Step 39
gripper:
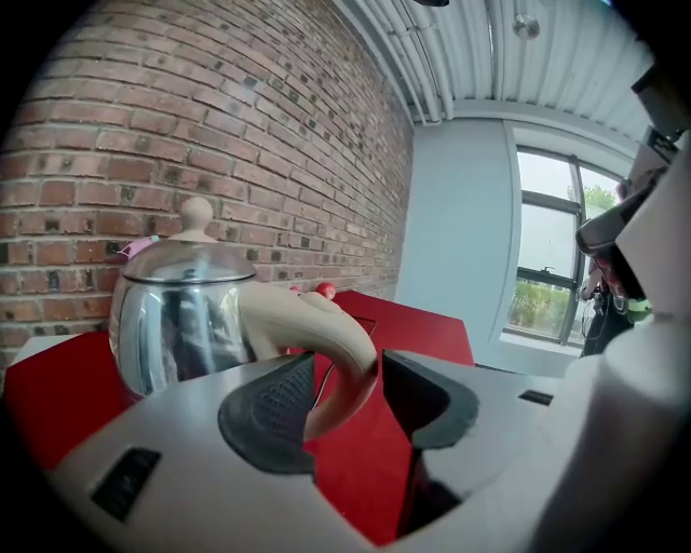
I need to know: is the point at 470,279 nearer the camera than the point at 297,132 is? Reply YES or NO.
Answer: NO
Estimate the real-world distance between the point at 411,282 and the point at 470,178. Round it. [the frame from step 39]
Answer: 1.2m
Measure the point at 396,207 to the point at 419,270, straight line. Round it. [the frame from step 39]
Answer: 0.7m
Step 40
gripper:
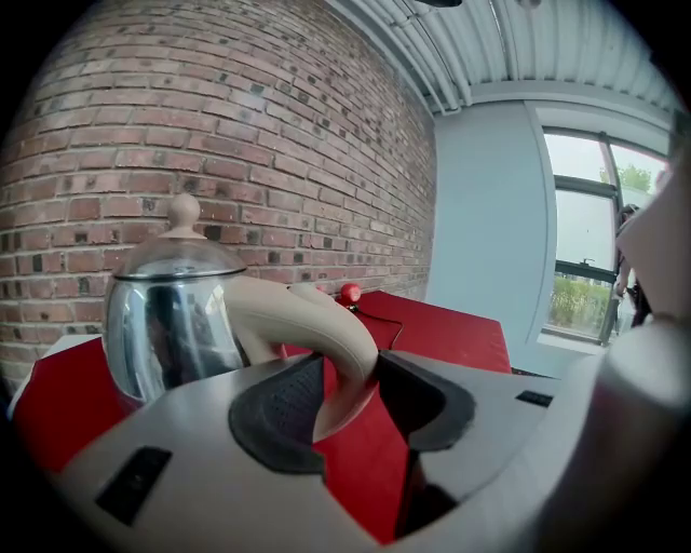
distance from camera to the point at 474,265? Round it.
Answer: 1.2m
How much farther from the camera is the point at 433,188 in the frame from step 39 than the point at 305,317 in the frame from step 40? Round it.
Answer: 1.4m
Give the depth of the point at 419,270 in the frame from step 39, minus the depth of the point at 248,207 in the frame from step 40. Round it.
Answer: 1.2m
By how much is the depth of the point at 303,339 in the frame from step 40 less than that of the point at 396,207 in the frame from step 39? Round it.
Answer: 1.2m
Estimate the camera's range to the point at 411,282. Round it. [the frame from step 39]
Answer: 1.6m
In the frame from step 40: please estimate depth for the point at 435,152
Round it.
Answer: 1.3m
